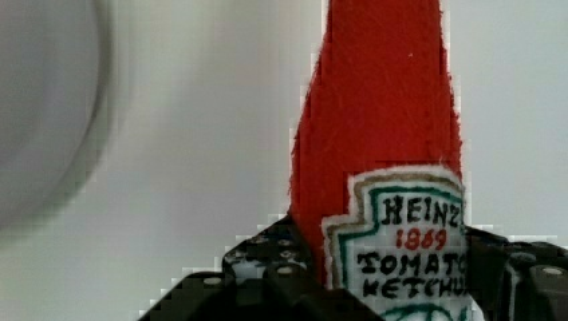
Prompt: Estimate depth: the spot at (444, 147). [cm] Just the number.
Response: 14.1

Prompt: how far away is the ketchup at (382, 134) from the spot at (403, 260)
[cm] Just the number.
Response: 4.2

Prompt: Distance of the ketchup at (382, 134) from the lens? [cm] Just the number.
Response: 13.9

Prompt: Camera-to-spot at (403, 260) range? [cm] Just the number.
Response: 13.5

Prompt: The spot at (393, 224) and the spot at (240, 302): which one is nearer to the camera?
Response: spot at (240, 302)

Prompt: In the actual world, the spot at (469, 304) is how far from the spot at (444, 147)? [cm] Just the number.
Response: 5.3

